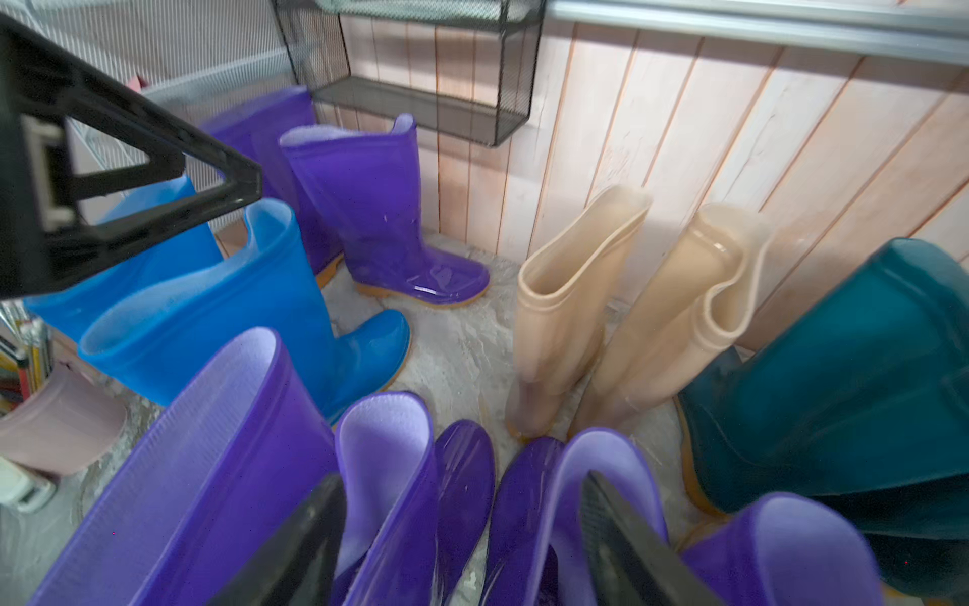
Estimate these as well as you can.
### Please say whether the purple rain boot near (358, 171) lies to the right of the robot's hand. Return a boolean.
false

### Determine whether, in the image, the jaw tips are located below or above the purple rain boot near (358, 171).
In the image, the jaw tips are below the purple rain boot near (358, 171).

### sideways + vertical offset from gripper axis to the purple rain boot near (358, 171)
You'd move 134 millimeters left and 33 millimeters up.

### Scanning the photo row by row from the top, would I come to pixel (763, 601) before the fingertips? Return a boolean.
False.

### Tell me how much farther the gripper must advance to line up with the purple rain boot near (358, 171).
About 374 millimeters along the axis.

